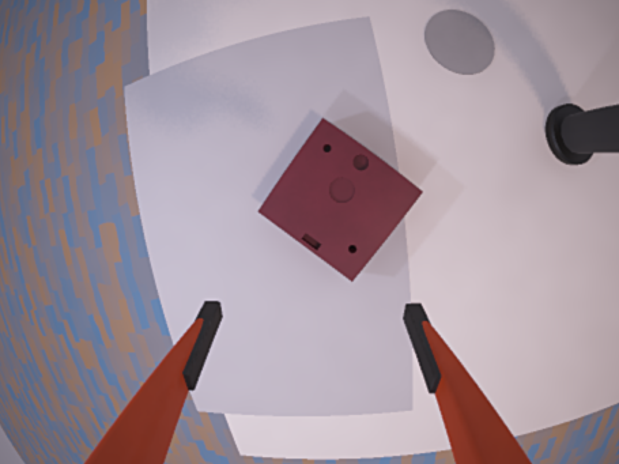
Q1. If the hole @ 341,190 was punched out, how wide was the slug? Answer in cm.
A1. approximately 3 centimeters

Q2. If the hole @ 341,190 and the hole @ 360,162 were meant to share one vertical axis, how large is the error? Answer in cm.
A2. approximately 4 centimeters

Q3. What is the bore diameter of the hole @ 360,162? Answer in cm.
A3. approximately 2 centimeters

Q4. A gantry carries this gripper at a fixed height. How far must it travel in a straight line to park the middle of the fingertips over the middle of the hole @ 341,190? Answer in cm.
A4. approximately 4 centimeters

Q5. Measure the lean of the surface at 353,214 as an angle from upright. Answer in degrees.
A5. approximately 90°

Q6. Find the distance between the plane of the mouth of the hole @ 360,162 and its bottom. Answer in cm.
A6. approximately 1 centimeter

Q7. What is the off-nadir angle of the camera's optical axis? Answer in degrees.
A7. approximately 13°

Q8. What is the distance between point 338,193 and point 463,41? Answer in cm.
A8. approximately 28 centimeters

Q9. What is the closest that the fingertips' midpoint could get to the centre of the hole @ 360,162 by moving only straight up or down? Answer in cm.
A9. approximately 7 centimeters

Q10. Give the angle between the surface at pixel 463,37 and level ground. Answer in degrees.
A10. approximately 0°

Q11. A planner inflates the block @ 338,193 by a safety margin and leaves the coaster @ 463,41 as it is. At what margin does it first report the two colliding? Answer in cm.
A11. approximately 16 centimeters

